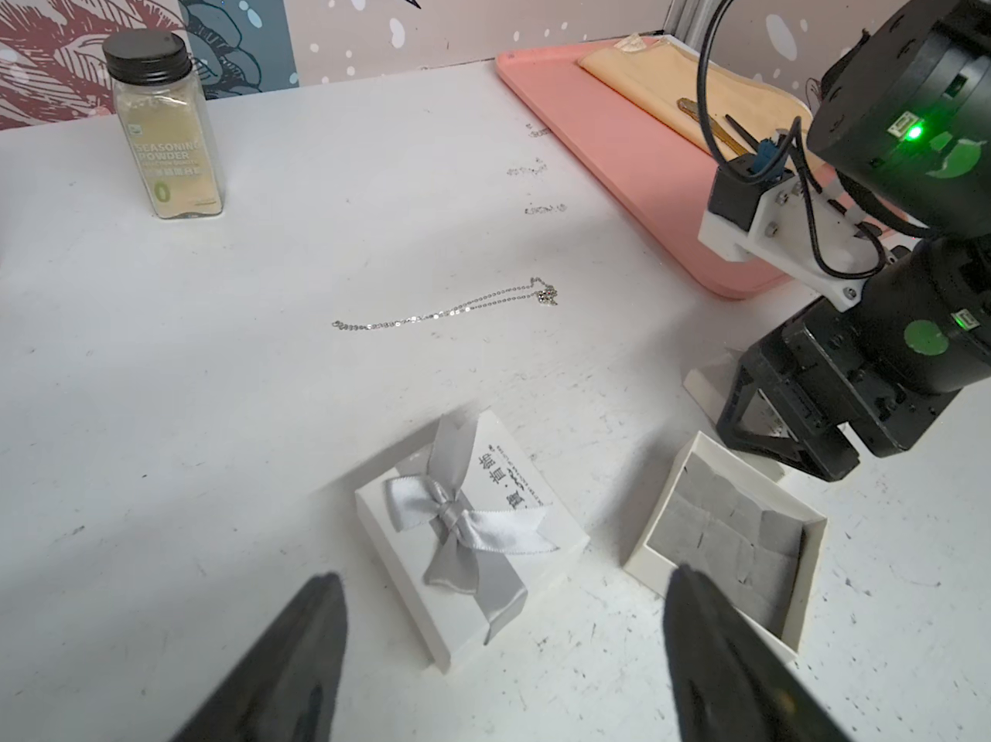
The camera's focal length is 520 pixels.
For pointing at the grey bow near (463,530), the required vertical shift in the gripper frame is down.
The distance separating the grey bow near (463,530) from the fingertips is 13 cm.
